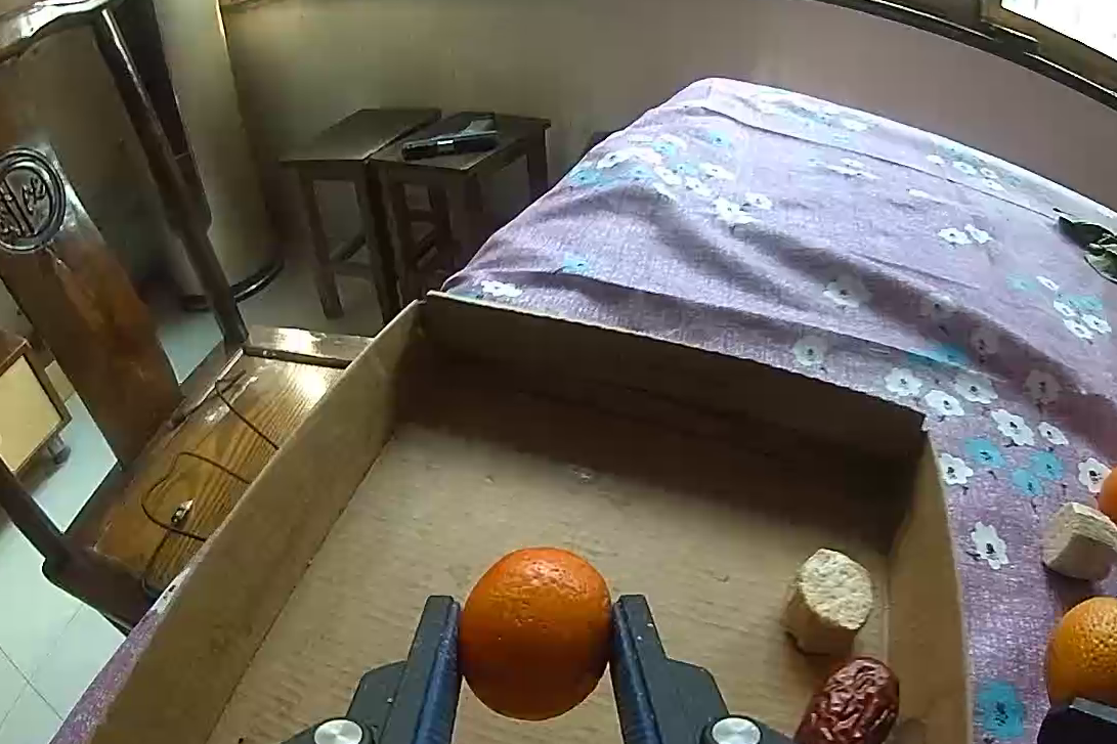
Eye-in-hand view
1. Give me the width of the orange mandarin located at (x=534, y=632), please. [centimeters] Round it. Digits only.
3
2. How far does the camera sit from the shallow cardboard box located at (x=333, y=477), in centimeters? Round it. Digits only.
21
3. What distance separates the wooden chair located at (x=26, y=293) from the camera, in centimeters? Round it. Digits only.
44
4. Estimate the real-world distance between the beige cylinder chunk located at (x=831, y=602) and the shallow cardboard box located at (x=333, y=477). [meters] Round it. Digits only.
0.17
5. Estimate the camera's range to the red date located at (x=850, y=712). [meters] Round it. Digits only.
0.14
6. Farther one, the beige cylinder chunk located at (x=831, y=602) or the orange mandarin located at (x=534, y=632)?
beige cylinder chunk
